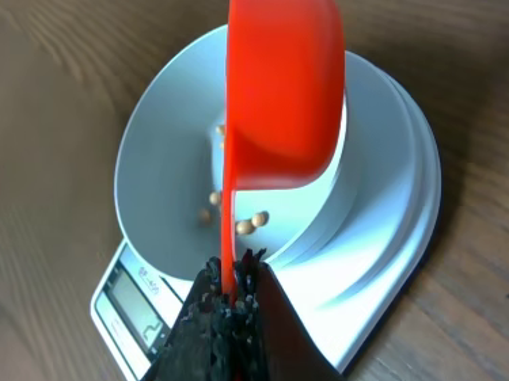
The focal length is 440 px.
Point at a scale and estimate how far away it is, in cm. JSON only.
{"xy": [342, 275], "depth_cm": 18.2}
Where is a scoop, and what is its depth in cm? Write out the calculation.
Location: (285, 37)
Endpoints: (225, 132), (337, 136)
Size in the image = √((337 − 225)² + (136 − 132)²) = 112 px
Real size ≈ 2.7 cm
Distance from the camera = focal length × real size / size in the image = 440 × 2.7 / 112 = 10.6 cm
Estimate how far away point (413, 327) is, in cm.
19.2
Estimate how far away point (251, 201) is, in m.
0.22
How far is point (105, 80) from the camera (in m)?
0.42
